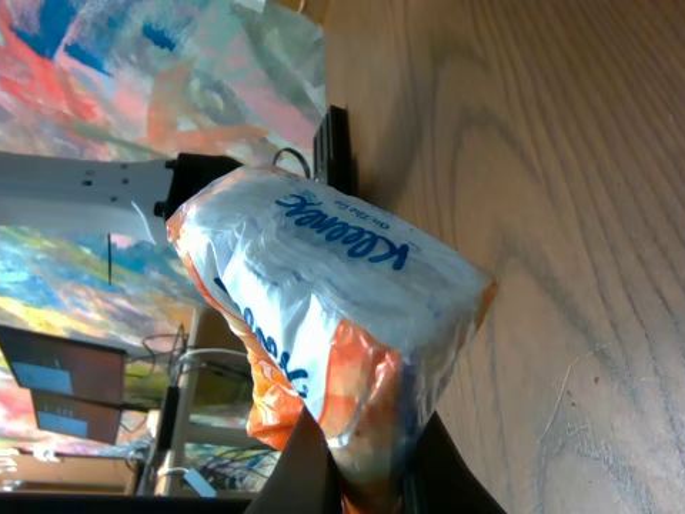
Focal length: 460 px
(1) Has the surface at 672,279 got more than 40 centimeters of space between it and the camera? Return a boolean.
Solution: false
(2) By how much does the camera's distance to the surface at 231,32 exceed its distance to the surface at 630,126?
Solution: Around 68.6 centimeters, I think.
(3) Please report the distance between the lens and the surface at 117,132.
Solution: The depth is 103.7 centimeters.
